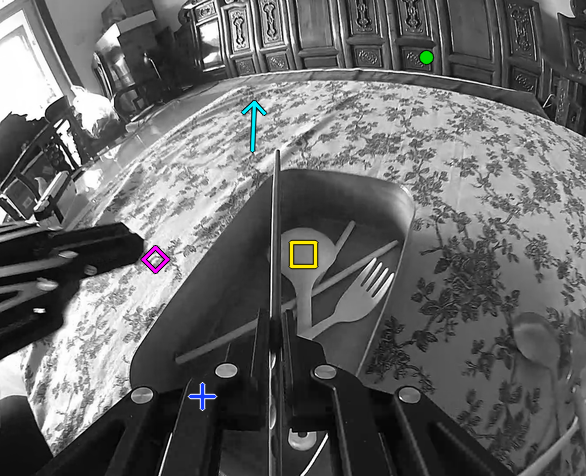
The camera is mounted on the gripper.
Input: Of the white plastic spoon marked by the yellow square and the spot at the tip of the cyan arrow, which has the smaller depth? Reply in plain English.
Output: The white plastic spoon marked by the yellow square is closer.
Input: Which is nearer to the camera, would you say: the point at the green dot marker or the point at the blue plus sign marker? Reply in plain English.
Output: The point at the blue plus sign marker is closer to the camera.
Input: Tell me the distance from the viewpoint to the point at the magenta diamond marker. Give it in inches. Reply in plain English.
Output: About 10.6 inches.
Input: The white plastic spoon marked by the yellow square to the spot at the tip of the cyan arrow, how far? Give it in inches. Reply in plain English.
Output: Around 19.1 inches, point to point.
